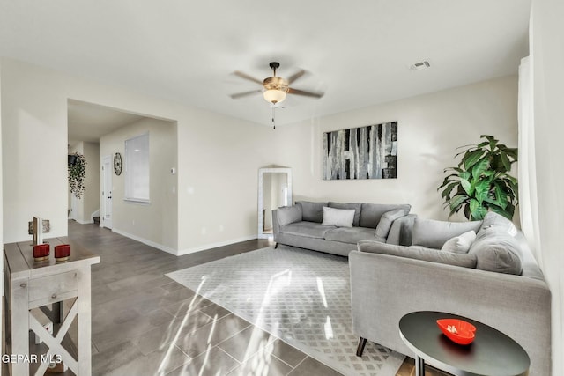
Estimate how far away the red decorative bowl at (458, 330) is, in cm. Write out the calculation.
Endpoints: (436, 323), (475, 335)
True span ≈ 17.1 cm
Span in the image = sqrt((475 - 436)^2 + (335 - 323)^2) = 41 px
Focal length ≈ 260 px
Distance from the camera = focal length * true span / span in the image = 260 * 17.1 / 41 = 108.4 cm
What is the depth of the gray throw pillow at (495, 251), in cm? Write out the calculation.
Endpoints: (468, 251), (521, 251)
True span ≈ 30.2 cm
Span in the image = 521 - 468 = 53 px
Distance from the camera = focal length * true span / span in the image = 260 * 30.2 / 53 = 148.2 cm
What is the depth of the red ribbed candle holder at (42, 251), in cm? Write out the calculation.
Endpoints: (43, 243), (43, 260)
True span ≈ 10.3 cm
Span in the image = 260 - 243 = 17 px
Distance from the camera = focal length * true span / span in the image = 260 * 10.3 / 17 = 157.5 cm
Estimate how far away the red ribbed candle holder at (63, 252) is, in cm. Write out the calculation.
Endpoints: (62, 243), (62, 261)
True span ≈ 10.3 cm
Span in the image = 261 - 243 = 18 px
Distance from the camera = focal length * true span / span in the image = 260 * 10.3 / 18 = 148.8 cm
